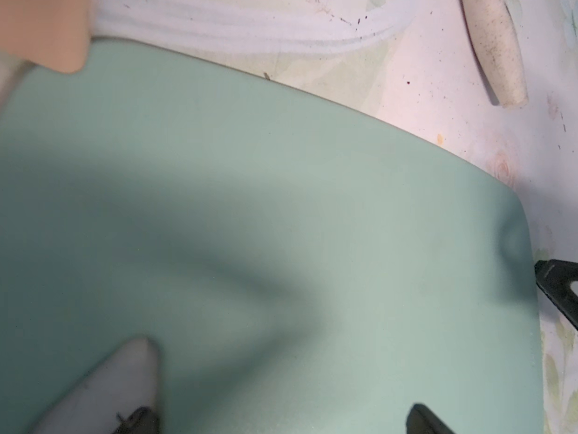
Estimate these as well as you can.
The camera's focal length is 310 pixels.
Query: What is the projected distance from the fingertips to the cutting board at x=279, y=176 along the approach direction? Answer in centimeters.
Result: 6.0 centimetres
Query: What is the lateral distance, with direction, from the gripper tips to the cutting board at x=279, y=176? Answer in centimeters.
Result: left: 0.2 centimetres
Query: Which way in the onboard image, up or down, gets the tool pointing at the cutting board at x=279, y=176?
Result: up
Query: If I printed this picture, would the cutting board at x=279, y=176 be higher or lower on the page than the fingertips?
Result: higher
